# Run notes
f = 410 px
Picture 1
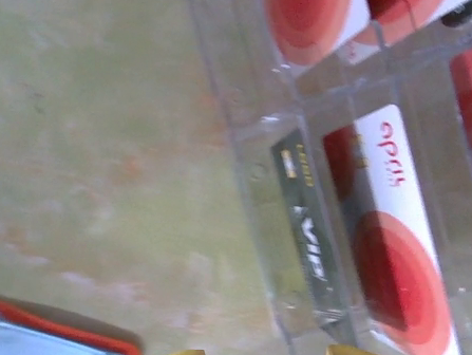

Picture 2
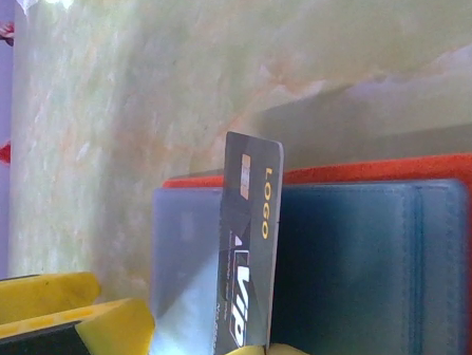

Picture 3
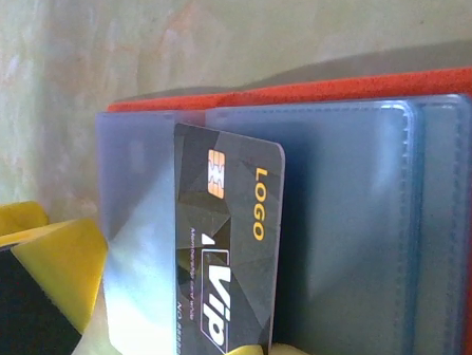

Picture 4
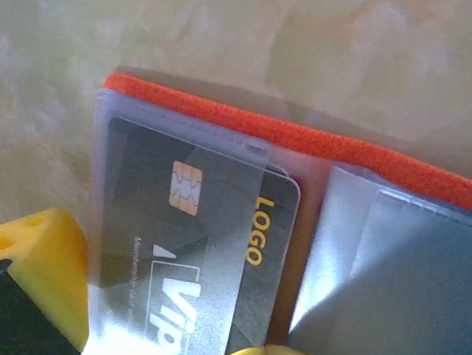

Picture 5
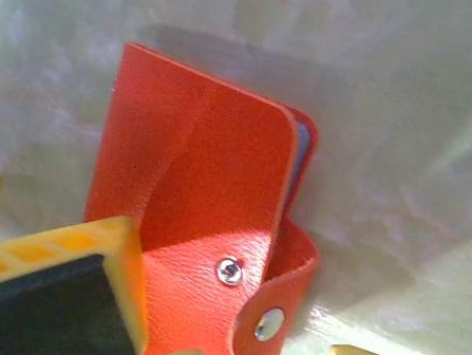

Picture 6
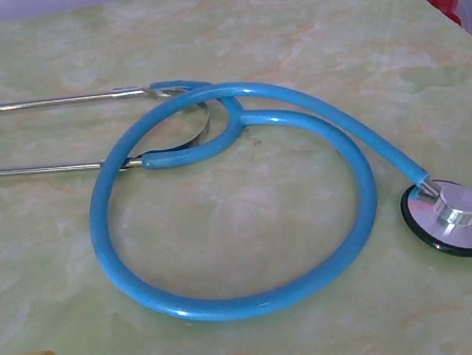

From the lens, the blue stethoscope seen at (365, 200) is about 19 cm away.
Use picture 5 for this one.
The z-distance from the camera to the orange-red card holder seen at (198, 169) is 12 cm.
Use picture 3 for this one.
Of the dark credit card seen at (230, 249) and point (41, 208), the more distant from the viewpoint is point (41, 208).
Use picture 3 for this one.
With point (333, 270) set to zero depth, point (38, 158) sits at 15 cm.
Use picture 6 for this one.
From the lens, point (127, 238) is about 20 cm away.
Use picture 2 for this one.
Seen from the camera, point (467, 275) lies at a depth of 7 cm.
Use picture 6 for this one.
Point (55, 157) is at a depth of 24 cm.
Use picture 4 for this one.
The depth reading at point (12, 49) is 14 cm.
